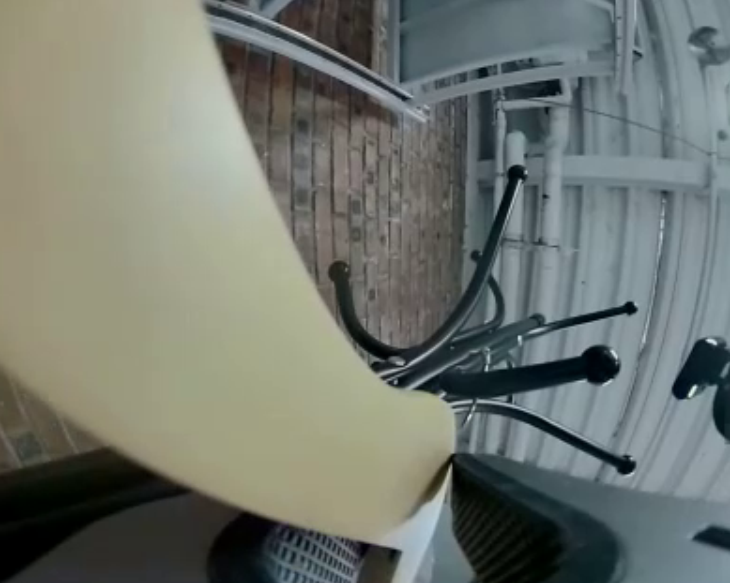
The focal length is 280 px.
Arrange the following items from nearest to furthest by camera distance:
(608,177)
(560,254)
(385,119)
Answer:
(385,119) < (608,177) < (560,254)

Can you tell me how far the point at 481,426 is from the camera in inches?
55.57

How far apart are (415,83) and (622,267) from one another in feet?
4.401

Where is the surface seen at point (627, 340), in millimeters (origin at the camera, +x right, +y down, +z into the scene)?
(1406, 245, 1122)

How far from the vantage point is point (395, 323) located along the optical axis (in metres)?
1.027

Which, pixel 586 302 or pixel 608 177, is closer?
pixel 608 177

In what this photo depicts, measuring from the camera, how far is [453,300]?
1.363m

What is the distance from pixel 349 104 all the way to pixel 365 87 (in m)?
0.096

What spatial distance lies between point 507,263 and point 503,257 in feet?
0.103

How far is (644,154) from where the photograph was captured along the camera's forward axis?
3.146 ft

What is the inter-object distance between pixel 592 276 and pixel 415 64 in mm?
1343

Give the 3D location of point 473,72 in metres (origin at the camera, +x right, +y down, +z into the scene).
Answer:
(0.505, -1.130, 1.181)

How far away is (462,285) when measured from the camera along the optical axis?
142.1 centimetres

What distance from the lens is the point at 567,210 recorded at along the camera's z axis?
1.289m

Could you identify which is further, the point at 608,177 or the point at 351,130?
the point at 608,177

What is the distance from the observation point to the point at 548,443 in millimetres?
1472

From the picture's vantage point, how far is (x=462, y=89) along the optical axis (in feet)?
2.195

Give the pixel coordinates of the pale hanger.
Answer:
[92,209]
